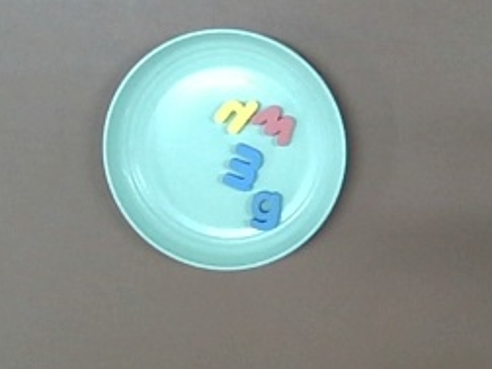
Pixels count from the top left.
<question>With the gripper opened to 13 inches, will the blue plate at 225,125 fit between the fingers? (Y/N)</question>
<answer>Y</answer>
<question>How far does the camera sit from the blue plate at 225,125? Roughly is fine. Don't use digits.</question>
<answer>twenty-five inches</answer>
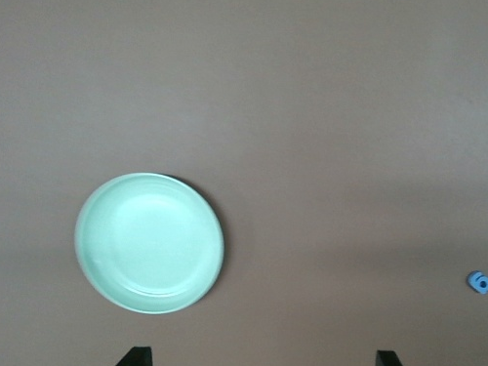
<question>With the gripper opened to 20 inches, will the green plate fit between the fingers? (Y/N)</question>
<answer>Y</answer>
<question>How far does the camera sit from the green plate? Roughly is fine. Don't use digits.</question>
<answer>twenty-one inches</answer>
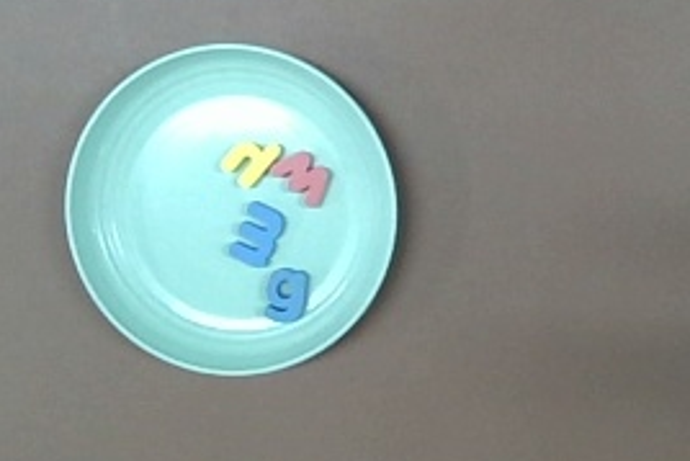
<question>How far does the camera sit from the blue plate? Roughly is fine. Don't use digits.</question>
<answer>twenty-four inches</answer>
